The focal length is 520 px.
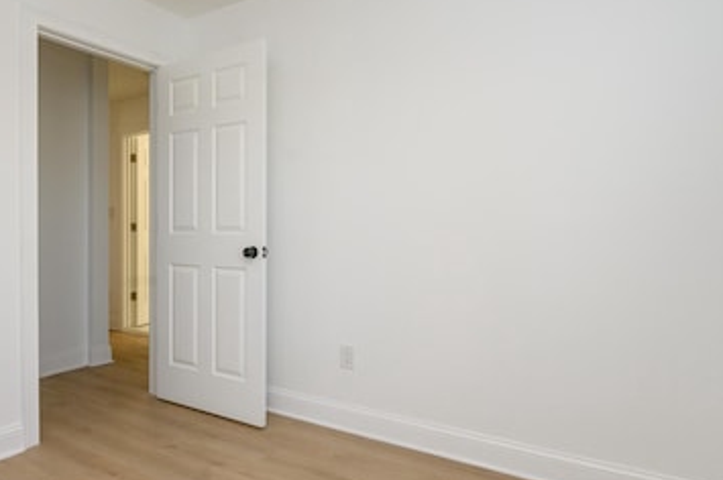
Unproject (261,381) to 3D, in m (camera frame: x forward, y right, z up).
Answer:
(2.74, -0.56, -0.77)

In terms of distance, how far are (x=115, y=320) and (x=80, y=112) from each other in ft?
7.76

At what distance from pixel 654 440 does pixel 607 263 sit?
2.28 ft

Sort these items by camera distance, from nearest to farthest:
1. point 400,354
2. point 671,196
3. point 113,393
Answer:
1. point 671,196
2. point 400,354
3. point 113,393

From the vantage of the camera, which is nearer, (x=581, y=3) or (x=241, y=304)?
(x=581, y=3)

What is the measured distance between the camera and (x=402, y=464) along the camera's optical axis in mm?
2450

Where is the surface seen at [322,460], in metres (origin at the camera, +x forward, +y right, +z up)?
(2.42, -0.21, -1.04)

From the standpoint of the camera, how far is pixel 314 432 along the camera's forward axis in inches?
109

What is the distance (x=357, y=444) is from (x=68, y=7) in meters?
2.74

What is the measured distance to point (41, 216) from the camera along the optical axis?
3518 mm

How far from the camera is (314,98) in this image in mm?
2906

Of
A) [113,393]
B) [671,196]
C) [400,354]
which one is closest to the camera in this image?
[671,196]

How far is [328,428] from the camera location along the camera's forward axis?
111 inches

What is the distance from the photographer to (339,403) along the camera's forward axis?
2827mm

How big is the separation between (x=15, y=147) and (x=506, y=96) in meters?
2.31

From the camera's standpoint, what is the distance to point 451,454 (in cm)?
255

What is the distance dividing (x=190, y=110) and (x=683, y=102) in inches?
92.8

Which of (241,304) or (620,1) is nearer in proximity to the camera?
(620,1)

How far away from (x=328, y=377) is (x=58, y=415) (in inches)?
62.1

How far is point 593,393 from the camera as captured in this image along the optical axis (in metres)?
2.31

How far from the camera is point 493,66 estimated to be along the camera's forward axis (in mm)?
2478

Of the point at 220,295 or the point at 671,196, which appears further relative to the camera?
the point at 220,295

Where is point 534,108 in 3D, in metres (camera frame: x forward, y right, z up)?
(2.40, 0.71, 0.57)
